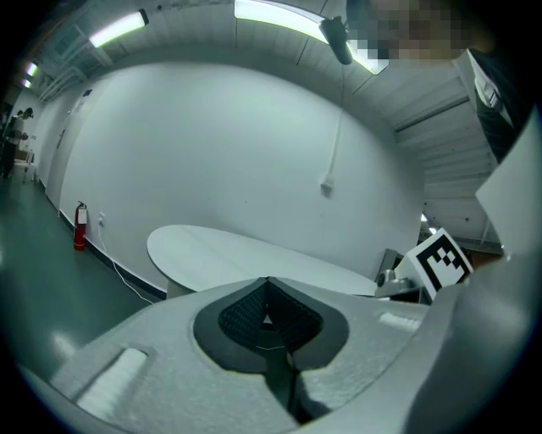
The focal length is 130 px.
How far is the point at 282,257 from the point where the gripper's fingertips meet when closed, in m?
0.57

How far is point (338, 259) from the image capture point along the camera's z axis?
98.7 cm

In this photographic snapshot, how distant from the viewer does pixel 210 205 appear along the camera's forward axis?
0.80 m

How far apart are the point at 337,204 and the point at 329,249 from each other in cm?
37.0

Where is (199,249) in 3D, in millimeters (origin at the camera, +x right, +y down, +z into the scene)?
(-235, 115, 387)

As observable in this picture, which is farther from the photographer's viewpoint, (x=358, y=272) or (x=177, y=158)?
(x=358, y=272)

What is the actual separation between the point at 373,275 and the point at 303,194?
1.21m

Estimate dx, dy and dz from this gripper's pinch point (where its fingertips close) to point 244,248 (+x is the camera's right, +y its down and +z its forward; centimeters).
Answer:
(-12.8, 10.4, 46.8)

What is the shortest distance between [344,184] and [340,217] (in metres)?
0.28

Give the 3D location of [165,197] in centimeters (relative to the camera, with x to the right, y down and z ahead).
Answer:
(-72.9, -12.5, 74.2)

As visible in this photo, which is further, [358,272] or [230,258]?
[358,272]

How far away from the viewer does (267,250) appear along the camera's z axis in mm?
686

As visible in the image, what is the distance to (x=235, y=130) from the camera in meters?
0.81

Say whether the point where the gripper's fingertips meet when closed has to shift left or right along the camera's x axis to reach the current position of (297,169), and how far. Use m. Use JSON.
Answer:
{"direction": "right", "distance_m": 0.193}

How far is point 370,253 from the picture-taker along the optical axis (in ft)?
3.48

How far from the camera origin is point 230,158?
2.658ft

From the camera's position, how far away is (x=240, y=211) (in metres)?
0.83

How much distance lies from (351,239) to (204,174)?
126.9cm

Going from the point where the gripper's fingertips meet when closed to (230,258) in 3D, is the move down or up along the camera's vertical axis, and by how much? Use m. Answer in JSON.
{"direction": "down", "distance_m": 0.098}

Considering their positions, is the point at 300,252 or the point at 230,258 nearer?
the point at 230,258

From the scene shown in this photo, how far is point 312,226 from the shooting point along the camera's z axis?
3.037 feet

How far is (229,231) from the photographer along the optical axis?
826mm

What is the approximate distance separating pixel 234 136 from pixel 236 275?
0.88 m

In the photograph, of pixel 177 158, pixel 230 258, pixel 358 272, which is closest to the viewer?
pixel 230 258

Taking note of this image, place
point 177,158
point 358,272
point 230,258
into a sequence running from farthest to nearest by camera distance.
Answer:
point 358,272
point 177,158
point 230,258

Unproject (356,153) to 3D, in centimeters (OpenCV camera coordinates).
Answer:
(80.8, -57.8, 98.8)

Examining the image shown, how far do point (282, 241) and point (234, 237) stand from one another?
1.159 feet
